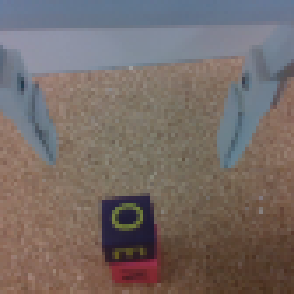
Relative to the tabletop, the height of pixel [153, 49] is 1.8 centimeters.
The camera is 28.4 centimeters above the tabletop.
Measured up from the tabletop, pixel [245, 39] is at 2.7 centimeters.
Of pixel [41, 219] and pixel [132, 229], pixel [41, 219] is lower.
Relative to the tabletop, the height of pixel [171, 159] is 0.0 centimeters.
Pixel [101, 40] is 3.2 centimeters above the tabletop.
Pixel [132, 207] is 6.8 centimeters above the tabletop.
